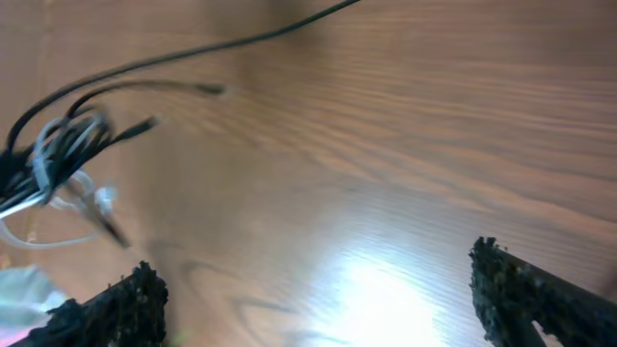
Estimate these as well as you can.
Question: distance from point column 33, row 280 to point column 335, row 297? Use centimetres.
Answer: I get 92.2 centimetres.

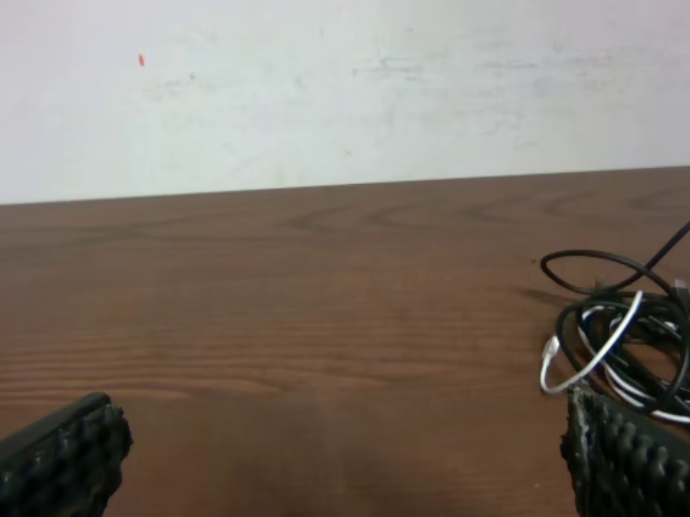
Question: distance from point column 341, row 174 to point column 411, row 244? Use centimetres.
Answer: I get 18.0 centimetres.

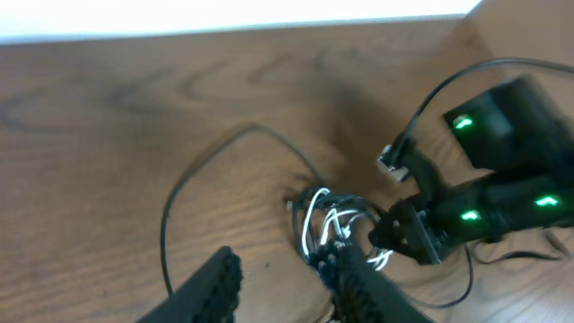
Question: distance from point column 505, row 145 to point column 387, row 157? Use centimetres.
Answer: I get 12.0 centimetres.

